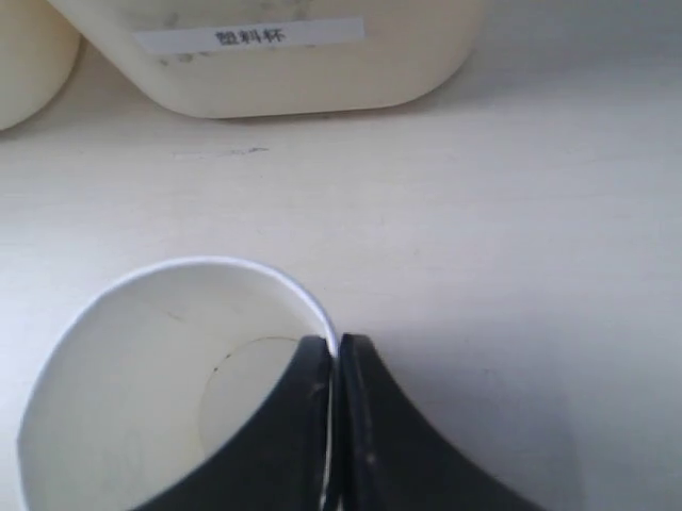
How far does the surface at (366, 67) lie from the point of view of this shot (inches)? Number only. 7.3
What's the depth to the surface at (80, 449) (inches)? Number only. 5.0
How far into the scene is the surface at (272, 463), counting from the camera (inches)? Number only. 2.7
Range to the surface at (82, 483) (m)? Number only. 0.126
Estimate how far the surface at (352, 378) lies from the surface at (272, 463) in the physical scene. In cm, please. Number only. 2.9
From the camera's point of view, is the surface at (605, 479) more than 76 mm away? yes
